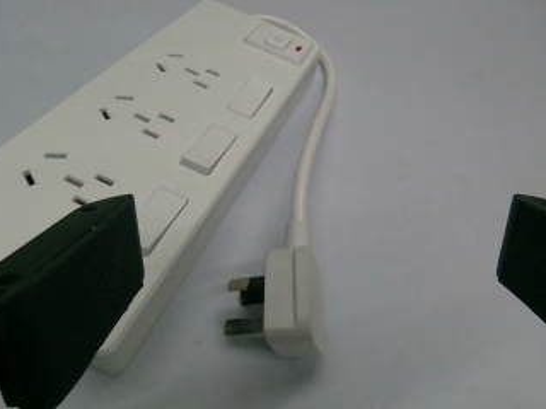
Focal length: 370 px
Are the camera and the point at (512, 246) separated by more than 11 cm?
no
